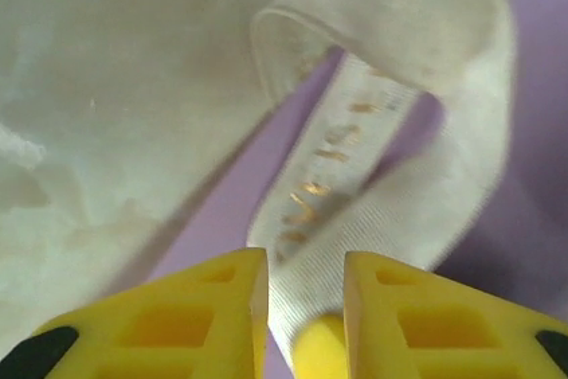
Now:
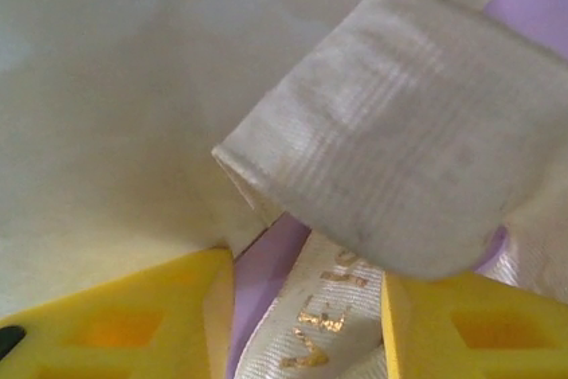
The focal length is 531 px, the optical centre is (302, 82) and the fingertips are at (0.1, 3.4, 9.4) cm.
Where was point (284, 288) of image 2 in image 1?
[286, 162]
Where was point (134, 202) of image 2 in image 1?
[192, 80]
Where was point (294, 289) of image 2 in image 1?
[294, 164]
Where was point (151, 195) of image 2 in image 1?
[203, 75]
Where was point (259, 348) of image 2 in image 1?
[268, 211]
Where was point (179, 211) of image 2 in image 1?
[220, 91]
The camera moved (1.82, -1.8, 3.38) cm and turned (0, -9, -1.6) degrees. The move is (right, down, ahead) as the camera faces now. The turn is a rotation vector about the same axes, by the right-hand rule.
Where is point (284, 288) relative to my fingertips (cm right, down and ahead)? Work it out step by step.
Same point in image 1: (286, 162)
Lens distortion: small
Corrected for the turn = (286, 162) rotated by (0, 9, 1.6) degrees = (368, 163)
Disparity in y = 163 - 288 = -125 px
Pixels from centre = 163 - 82 = 81 px
Depth = (focal length · move down - pixels from centre · move ahead) / disparity = (531 · (-1.8) - 81 · 3.38) / (-125) = (-955.8 - 273.78) / (-125) = -1229.58 / (-125) = 9.8 cm
Right of the camera = (x - centre x) · depth / focal length = (284 - 302) · 9.8 / 531 = -0.3 cm
Down from the camera = (y - centre y) · depth / focal length = (288 - 82) · 9.8 / 531 = 3.8 cm
Offset = (right, down, depth) - fingertips = (-0.3, 3.8, 9.8) - (0.1, 3.4, 9.4) = (-0.4, 0.4, 0.4) cm
Between the fingers? yes
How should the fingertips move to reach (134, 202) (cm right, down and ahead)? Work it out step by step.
Same point in image 1: (192, 80)
Lens distortion: small
Corrected for the turn = (192, 80) rotated by (0, 9, 1.6) degrees = (277, 78)
Disparity in x = 277 - 134 = 143 px
Pixels from centre = 277 - 302 = -25 px
Depth = (focal length · move right - pixels from centre · move ahead) / disparity = (531 · 1.82 - (-25) · 3.38) / 143 = (966.42 - (-84.5)) / 143 = 1050.92 / 143 = 7.3 cm
Right of the camera = (x - centre x) · depth / focal length = (134 - 302) · 7.3 / 531 = -2.3 cm
Down from the camera = (y - centre y) · depth / focal length = (202 - 82) · 7.3 / 531 = 1.6 cm
Offset = (right, down, depth) - fingertips = (-2.3, 1.6, 7.3) - (0.1, 3.4, 9.4) = (-2.4, -1.8, -2.1) cm
Between the fingers? no
